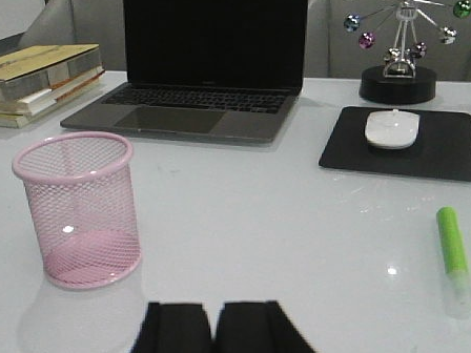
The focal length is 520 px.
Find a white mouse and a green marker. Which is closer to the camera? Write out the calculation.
White mouse: at (391, 129), depth ~ 59.7 cm
Green marker: at (458, 302), depth ~ 36.9 cm
Comparison: 36.9 < 59.7
Closer to the camera: green marker
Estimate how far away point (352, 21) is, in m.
0.737
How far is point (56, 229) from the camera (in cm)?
38.2
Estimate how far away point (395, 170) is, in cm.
55.0
